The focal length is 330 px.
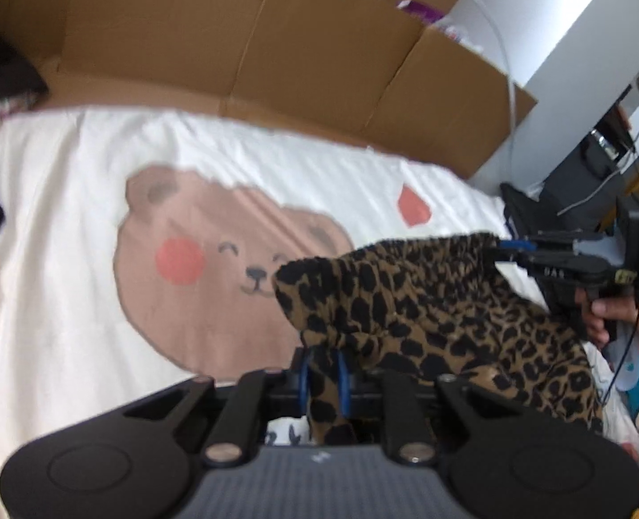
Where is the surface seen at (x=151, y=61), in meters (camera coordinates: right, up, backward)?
(-0.239, 0.286, -0.361)

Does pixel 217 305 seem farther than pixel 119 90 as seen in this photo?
No

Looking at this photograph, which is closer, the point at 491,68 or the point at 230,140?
the point at 230,140

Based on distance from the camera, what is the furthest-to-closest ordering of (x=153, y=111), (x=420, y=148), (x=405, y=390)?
(x=420, y=148), (x=153, y=111), (x=405, y=390)

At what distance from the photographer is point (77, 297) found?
0.164m

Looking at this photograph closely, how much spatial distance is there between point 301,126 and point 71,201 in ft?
1.093

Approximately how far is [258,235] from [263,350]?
96 millimetres

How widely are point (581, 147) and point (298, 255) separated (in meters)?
0.929

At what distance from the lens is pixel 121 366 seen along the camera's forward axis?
0.520 feet

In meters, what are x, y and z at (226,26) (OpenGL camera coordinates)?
(-0.123, 0.313, -0.345)

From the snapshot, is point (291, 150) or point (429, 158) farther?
point (429, 158)

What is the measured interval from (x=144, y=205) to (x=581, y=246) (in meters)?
0.416

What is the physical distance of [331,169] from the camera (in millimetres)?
376

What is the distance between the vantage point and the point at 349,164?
1.318 feet

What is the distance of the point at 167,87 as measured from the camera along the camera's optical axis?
39.1cm

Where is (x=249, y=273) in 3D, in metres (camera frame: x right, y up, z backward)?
(-0.052, -0.010, -0.240)

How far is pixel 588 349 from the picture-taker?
41.1 cm

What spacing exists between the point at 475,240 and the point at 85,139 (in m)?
0.410

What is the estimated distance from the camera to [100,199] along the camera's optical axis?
21.1cm

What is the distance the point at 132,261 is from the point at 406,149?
455 millimetres

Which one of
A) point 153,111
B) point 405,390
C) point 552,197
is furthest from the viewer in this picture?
point 552,197

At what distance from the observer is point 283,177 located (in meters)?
0.328

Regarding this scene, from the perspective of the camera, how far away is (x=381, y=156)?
1.468ft
